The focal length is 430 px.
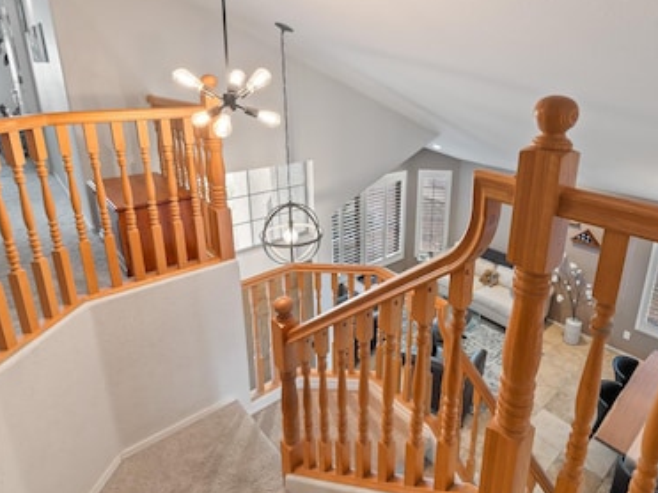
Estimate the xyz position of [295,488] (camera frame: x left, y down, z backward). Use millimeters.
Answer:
(119, 1080, -2164)

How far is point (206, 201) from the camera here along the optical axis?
2.77 meters

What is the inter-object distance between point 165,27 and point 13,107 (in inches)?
186

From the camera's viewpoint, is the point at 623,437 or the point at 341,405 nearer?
the point at 341,405

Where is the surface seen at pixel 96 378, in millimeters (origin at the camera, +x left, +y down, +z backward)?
(1161, 653, -2545)

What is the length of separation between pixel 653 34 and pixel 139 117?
2.34 m

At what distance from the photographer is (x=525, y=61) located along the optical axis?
2.04 m

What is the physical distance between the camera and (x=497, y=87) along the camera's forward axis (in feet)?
8.62

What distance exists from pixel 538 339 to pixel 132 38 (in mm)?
4153

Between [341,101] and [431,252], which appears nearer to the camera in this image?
[341,101]

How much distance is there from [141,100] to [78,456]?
9.42ft

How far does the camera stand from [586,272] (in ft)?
20.8

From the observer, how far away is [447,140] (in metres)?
6.30

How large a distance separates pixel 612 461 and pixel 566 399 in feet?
2.81

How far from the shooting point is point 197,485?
267 centimetres

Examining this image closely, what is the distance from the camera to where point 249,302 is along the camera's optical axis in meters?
4.06

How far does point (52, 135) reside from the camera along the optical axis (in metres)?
5.54

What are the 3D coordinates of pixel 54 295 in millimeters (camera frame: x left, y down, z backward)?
(1265, 202, -2307)

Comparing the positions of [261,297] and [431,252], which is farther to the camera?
[431,252]

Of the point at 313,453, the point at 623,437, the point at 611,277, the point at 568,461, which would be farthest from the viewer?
the point at 623,437

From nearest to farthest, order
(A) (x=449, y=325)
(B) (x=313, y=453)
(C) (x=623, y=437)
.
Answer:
(A) (x=449, y=325)
(B) (x=313, y=453)
(C) (x=623, y=437)

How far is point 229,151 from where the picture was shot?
15.6 feet

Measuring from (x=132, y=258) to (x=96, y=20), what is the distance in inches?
93.1
